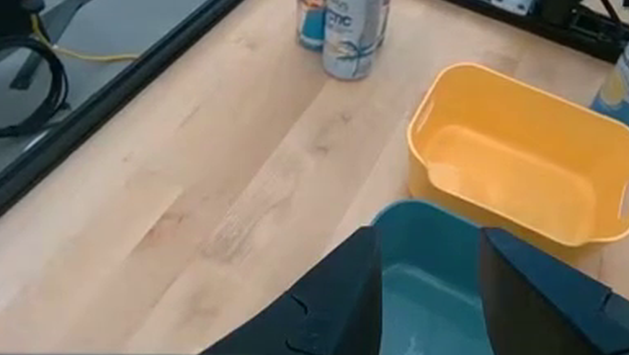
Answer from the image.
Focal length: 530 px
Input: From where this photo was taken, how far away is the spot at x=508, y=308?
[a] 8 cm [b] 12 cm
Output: a
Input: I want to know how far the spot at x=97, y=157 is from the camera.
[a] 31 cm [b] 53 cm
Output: b
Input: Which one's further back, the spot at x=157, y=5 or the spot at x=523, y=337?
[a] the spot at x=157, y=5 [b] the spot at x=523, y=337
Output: a
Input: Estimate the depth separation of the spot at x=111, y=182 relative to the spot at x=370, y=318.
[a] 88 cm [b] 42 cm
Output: b
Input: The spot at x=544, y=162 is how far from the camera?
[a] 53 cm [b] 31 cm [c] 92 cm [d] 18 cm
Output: a
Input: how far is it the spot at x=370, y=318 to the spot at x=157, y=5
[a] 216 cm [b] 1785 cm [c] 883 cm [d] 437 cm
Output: a
